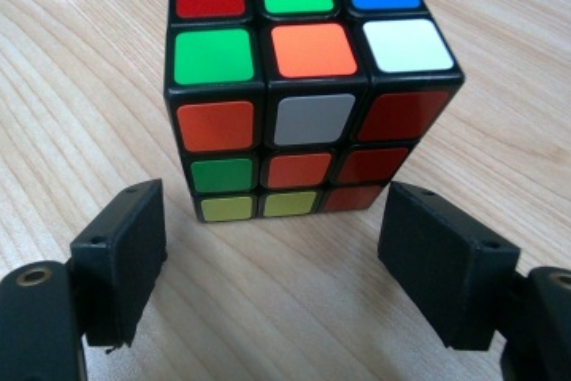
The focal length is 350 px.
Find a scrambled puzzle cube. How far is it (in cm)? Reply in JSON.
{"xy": [313, 83], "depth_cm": 5.6}
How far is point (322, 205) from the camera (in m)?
0.104
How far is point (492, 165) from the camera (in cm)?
12.0
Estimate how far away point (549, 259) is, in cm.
10.4
